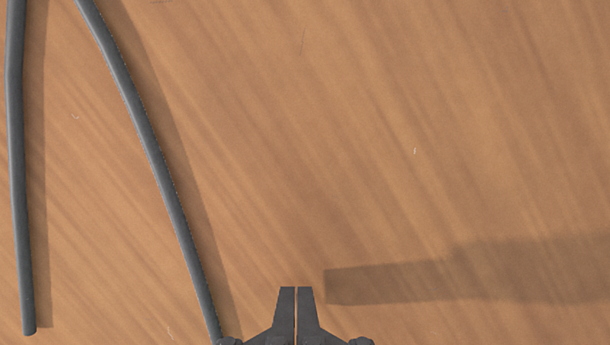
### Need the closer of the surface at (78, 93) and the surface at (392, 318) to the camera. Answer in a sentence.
The surface at (78, 93) is closest.

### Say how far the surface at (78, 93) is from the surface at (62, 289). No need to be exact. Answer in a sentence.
I'd say 87 millimetres.

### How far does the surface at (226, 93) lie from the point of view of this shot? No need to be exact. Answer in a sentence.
It's 145 millimetres away.

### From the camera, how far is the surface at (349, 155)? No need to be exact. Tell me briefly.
149 millimetres, roughly.

